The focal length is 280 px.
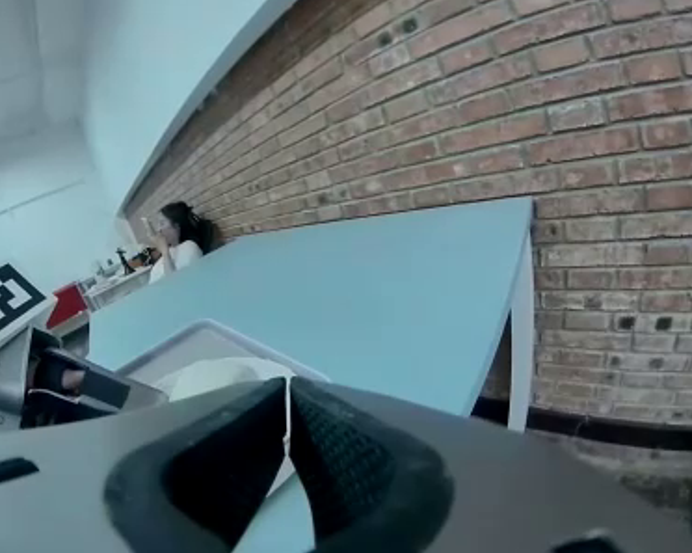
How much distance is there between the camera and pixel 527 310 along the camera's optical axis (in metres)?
0.660

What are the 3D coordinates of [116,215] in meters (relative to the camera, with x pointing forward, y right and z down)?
(3.111, -3.257, -0.811)

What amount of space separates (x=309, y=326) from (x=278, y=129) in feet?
2.676

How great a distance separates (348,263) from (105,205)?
4.494m

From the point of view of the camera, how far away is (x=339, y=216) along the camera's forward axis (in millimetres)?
949

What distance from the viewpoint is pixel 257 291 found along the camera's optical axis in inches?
22.88

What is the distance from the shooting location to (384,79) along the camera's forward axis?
2.041 feet

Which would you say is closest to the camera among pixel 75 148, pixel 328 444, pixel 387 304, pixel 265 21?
pixel 328 444

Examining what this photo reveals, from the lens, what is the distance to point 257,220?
4.143 ft

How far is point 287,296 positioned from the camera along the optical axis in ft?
1.692

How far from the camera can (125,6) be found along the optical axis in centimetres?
82.9

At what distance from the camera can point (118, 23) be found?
3.096ft

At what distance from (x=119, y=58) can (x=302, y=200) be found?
170.0cm

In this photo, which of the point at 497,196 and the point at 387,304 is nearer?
the point at 387,304

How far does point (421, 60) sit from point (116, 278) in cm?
203.9

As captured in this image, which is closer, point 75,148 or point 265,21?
point 265,21

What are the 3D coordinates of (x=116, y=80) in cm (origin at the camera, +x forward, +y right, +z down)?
(128.2, -160.1, -138.1)

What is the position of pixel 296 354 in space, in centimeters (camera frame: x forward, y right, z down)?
(34.6, -5.9, 9.9)

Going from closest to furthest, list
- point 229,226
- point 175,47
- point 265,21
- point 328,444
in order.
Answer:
1. point 328,444
2. point 265,21
3. point 175,47
4. point 229,226

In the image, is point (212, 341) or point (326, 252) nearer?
point (212, 341)

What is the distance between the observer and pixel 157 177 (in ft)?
6.177

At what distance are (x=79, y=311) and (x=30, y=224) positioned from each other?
1.605m

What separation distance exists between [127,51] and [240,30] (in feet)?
3.997
